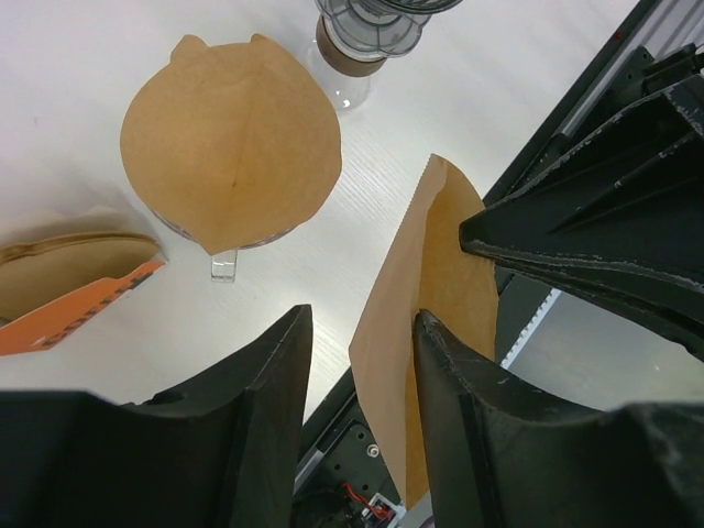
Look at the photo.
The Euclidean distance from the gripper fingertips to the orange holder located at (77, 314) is thirty-one centimetres.
